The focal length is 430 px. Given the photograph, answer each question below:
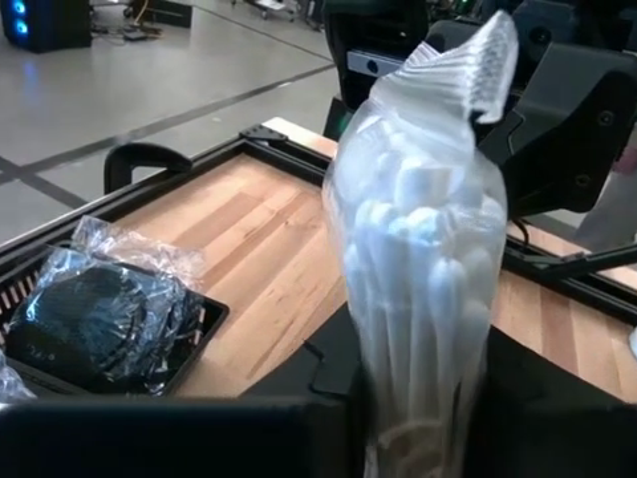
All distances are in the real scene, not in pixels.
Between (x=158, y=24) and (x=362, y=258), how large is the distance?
202.03 inches

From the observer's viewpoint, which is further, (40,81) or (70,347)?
(40,81)

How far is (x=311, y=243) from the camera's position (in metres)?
0.55

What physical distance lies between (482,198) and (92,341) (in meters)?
0.32

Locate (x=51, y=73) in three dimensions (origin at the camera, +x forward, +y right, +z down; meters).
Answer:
(2.972, -1.740, -1.081)

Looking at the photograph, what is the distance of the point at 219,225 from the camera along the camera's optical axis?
0.54 m

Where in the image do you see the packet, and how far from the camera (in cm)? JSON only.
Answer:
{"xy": [417, 252], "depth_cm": 6.6}

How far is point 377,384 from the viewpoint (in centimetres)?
7.0

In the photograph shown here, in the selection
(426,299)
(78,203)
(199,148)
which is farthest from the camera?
(199,148)

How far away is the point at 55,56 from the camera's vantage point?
3237 mm

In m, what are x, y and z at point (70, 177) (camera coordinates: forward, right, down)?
(2.097, -1.140, -0.286)

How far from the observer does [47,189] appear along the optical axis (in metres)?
1.98

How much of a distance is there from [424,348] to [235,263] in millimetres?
436

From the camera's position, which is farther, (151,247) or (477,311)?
(151,247)

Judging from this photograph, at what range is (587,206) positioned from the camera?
0.15m

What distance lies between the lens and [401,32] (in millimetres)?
187

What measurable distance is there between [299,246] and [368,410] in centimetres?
47.1

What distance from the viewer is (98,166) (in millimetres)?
2225
